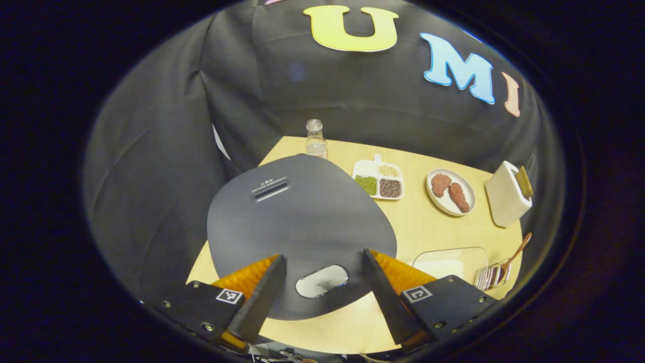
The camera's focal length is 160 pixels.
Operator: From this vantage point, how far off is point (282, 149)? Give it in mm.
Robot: roughly 662 mm
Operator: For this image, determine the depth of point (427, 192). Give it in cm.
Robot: roughly 45.1 cm
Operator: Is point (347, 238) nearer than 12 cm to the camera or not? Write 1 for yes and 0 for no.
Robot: 0
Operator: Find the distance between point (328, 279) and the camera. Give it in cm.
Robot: roughly 13.0 cm
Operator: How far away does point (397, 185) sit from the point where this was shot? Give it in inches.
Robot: roughly 18.2 in
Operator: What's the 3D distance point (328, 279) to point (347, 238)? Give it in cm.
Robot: roughly 5.3 cm
